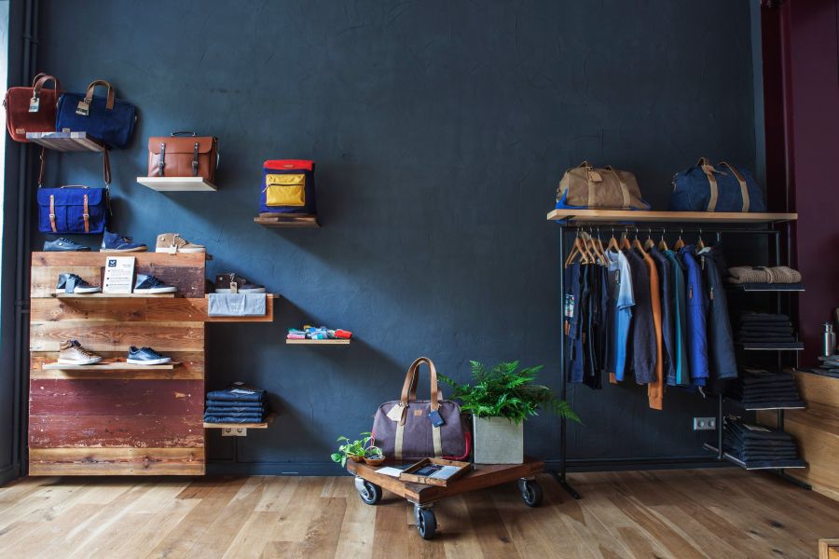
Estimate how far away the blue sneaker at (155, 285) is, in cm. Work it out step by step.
Edge pixels: (134, 286), (176, 289)
Real size across the line of sight ~ 25.7 cm
Apparent size = sqrt((176 - 134)**2 + (289 - 286)**2) = 42 px
Focal length ~ 520 px
Depth = focal length * real size / apparent size = 520 * 25.7 / 42 = 318.2 cm
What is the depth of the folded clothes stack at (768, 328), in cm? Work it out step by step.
Edge pixels: (735, 334), (796, 334)
Real size across the line of sight ~ 37.6 cm
Apparent size = 796 - 735 = 61 px
Depth = focal length * real size / apparent size = 520 * 37.6 / 61 = 320.5 cm
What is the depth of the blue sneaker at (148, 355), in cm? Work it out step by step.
Edge pixels: (126, 356), (171, 359)
Real size across the line of sight ~ 26.9 cm
Apparent size = sqrt((171 - 126)**2 + (359 - 356)**2) = 45 px
Depth = focal length * real size / apparent size = 520 * 26.9 / 45 = 310.8 cm
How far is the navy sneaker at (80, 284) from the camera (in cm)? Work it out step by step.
Edge pixels: (55, 288), (100, 288)
Real size across the line of sight ~ 27.3 cm
Apparent size = 100 - 55 = 45 px
Depth = focal length * real size / apparent size = 520 * 27.3 / 45 = 315.5 cm
